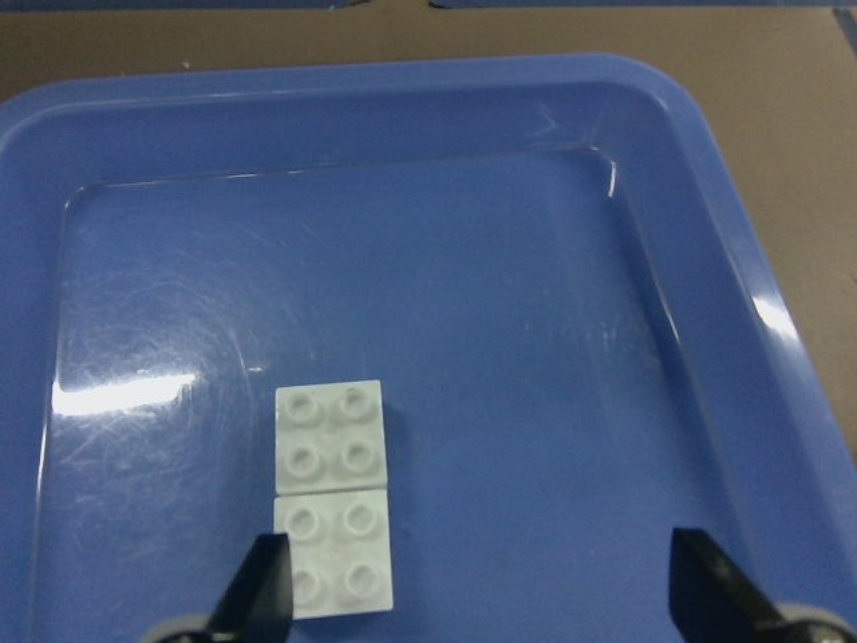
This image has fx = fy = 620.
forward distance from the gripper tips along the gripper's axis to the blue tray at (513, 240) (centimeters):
9.2
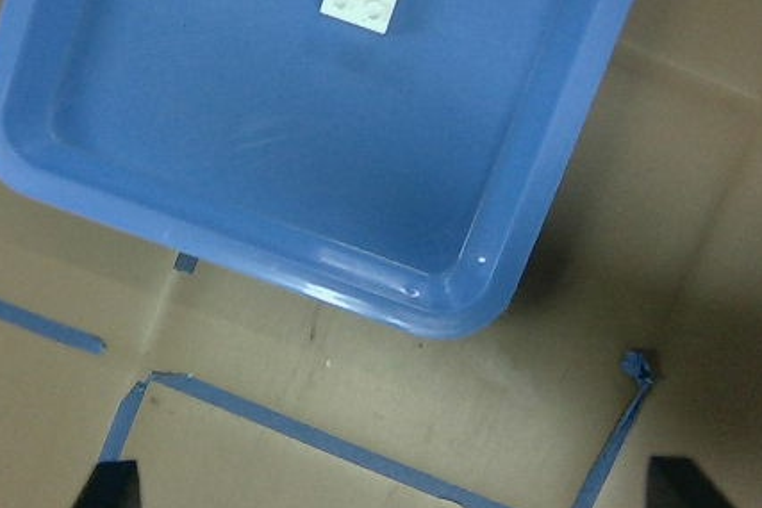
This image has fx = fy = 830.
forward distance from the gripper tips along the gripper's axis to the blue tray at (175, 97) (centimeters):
25.7
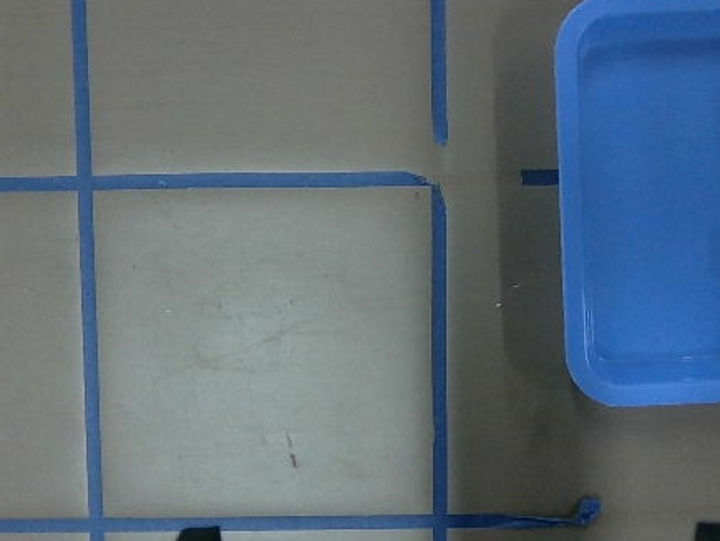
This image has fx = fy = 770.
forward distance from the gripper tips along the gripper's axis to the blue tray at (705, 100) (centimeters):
37.8
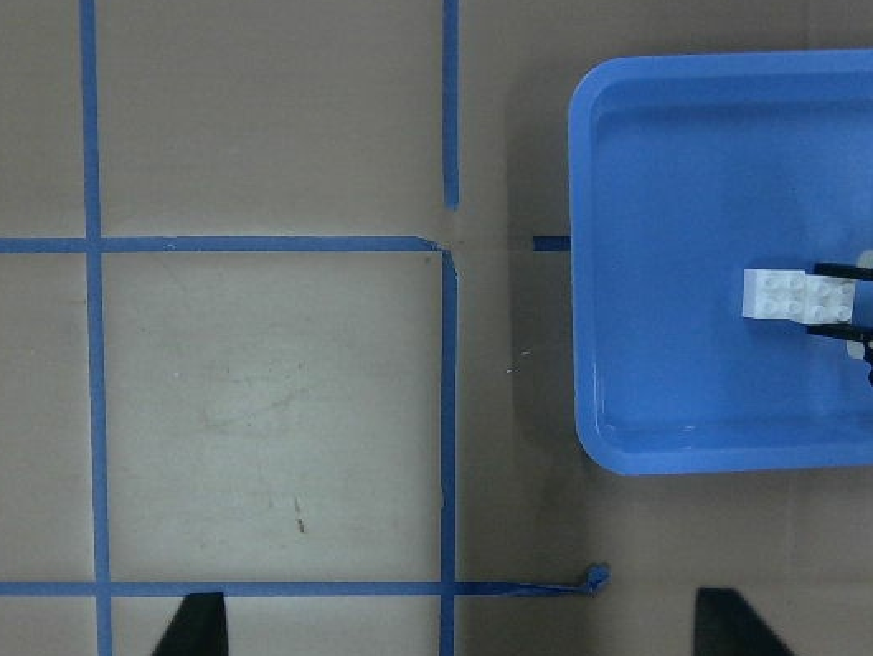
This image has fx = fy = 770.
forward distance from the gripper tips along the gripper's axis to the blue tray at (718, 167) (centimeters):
37.2
